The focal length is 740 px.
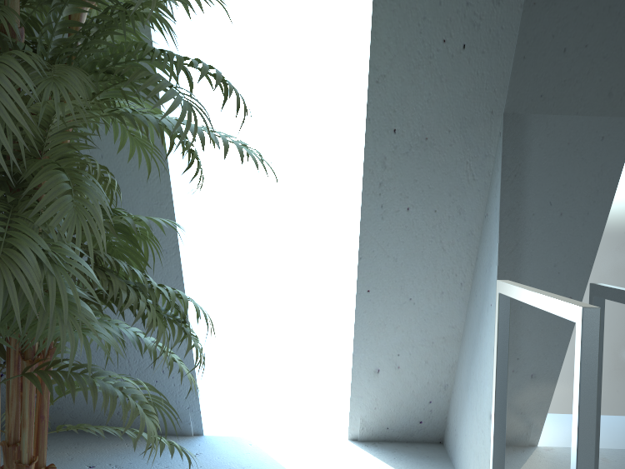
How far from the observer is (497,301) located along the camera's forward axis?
1.77 metres

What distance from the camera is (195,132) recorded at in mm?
1350

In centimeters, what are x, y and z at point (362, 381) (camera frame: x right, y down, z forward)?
(22, 63, 316)

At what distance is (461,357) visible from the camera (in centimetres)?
297

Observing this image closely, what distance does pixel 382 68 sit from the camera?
229 cm

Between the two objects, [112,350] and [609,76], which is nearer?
[609,76]

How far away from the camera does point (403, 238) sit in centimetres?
268

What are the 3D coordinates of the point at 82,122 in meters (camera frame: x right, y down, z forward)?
(-0.43, -0.21, 1.42)

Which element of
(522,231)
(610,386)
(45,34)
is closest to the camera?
(610,386)

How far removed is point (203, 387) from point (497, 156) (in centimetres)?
175

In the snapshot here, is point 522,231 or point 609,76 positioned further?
point 522,231

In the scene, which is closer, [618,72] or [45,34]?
[618,72]

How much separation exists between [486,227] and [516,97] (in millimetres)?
536

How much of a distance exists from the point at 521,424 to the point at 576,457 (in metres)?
0.87

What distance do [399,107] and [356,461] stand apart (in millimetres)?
1540

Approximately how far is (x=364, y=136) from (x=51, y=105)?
4.34 feet

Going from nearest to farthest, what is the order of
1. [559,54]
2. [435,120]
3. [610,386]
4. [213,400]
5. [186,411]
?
[610,386] → [559,54] → [435,120] → [186,411] → [213,400]

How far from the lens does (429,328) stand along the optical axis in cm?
295

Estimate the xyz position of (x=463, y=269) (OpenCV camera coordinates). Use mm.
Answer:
(569, 132, 2759)

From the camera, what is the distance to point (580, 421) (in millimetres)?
1152

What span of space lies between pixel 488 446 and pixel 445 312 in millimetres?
636

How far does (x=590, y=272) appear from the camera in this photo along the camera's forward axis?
1.49 m

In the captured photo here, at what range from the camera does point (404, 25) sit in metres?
2.20
